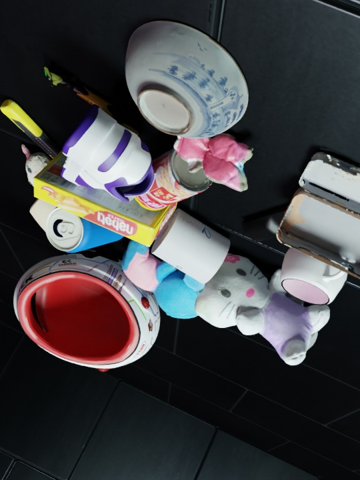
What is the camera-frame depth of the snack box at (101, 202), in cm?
92.6
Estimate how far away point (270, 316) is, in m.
0.950
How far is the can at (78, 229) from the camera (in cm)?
100.0
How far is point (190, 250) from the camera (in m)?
0.951
